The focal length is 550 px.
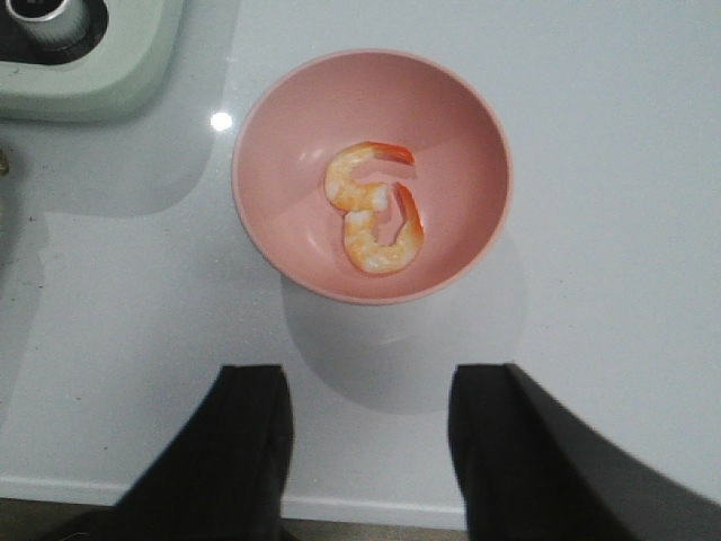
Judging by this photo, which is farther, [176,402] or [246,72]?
[246,72]

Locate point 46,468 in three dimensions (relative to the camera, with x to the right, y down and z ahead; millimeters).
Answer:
(-154, 105, 278)

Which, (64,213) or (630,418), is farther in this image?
(64,213)

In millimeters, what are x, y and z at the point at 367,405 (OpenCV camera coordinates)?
(6, 78, 292)

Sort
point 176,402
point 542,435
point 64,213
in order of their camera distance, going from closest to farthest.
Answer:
point 542,435, point 176,402, point 64,213

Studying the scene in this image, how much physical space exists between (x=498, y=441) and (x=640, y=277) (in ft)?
0.880

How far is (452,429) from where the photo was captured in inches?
4.40

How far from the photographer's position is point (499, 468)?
0.084m

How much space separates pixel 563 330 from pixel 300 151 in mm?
176

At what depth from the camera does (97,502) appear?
275 mm

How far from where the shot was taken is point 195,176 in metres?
0.330

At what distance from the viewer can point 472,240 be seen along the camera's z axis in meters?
0.276

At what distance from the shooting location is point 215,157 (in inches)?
13.16

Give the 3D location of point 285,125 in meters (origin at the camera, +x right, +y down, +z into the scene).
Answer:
(-0.038, -0.070, 0.294)

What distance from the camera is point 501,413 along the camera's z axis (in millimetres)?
96

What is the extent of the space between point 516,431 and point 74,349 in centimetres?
27.1

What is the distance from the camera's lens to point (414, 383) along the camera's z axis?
0.296m

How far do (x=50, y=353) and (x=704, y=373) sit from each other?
351mm

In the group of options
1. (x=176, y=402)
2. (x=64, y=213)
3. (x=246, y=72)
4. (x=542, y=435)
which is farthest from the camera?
(x=246, y=72)

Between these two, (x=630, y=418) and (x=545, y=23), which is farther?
(x=545, y=23)

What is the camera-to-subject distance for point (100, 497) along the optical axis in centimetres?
27.5

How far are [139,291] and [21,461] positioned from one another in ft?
0.327

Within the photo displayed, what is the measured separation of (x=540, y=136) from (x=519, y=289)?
0.100 m
